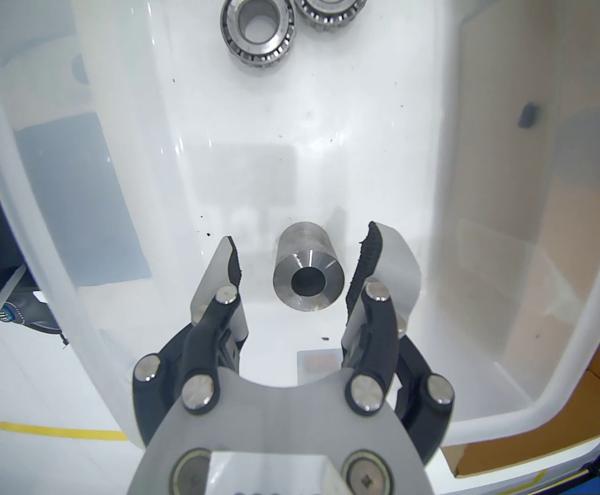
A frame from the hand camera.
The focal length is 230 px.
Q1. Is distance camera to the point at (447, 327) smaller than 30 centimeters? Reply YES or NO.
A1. YES

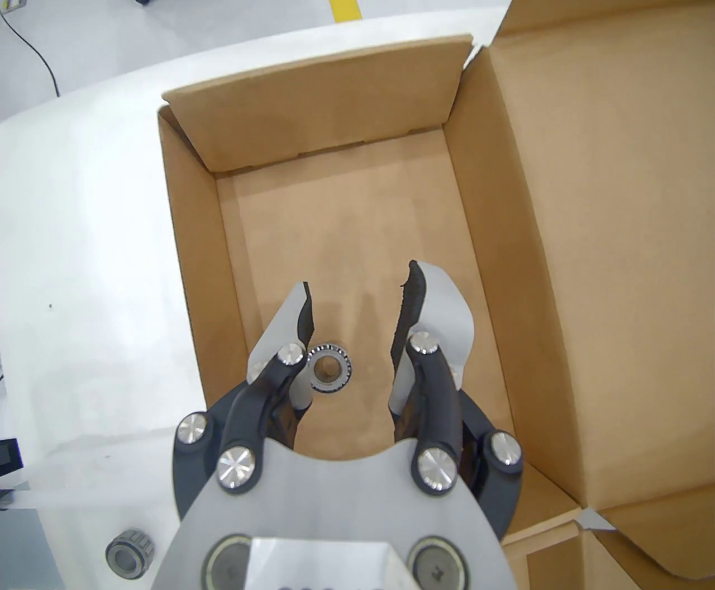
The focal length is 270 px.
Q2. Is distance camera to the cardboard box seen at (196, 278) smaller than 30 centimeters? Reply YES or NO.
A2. YES

